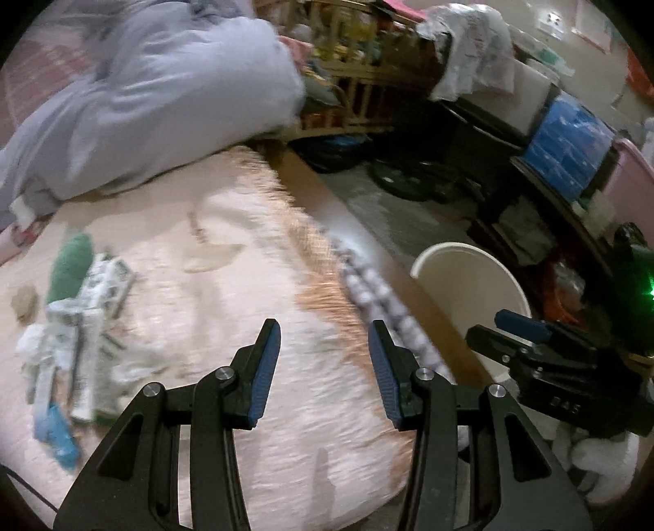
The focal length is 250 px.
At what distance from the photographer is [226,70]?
0.22m

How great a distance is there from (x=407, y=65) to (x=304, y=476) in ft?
4.30

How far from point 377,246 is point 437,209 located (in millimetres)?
969

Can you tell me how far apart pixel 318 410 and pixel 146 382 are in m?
0.13

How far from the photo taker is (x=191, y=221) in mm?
269

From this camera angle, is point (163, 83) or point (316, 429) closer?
point (316, 429)

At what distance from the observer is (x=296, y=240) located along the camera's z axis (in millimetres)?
253

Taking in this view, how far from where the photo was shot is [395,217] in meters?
1.00

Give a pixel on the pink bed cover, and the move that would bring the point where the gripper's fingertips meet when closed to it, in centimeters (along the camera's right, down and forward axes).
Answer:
(229, 286), offset (-8.9, -1.6, 9.5)

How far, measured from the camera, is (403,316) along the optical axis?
0.21 meters

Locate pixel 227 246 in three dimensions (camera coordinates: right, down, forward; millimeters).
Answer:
(-102, -22, 252)

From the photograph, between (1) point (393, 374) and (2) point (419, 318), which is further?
(2) point (419, 318)

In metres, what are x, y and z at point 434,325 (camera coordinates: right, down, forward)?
(0.109, 0.057, 0.227)

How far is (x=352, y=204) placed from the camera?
40.04 inches

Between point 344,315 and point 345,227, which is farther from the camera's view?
point 345,227

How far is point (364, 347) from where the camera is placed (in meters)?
0.19

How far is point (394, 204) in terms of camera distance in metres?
1.06

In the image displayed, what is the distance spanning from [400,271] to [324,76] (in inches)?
32.53
